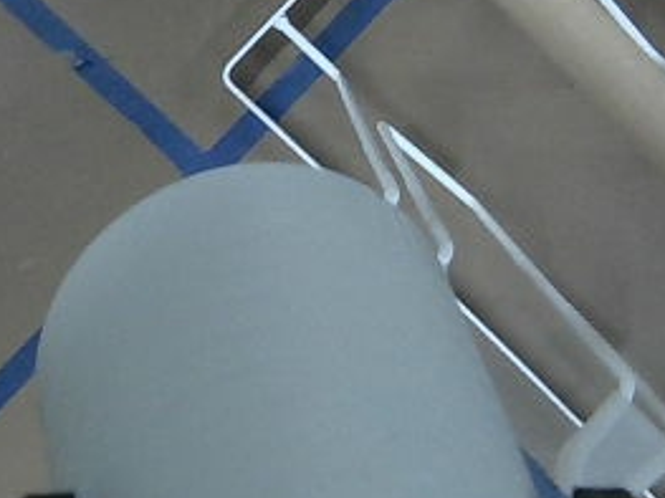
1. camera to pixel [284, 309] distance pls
161 mm
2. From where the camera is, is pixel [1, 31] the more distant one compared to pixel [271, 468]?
Yep
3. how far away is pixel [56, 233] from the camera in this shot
398 mm
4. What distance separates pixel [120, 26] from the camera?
384 mm
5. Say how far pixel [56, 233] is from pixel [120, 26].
74 mm
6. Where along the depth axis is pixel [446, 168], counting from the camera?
401 mm
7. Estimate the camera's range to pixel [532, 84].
396 mm
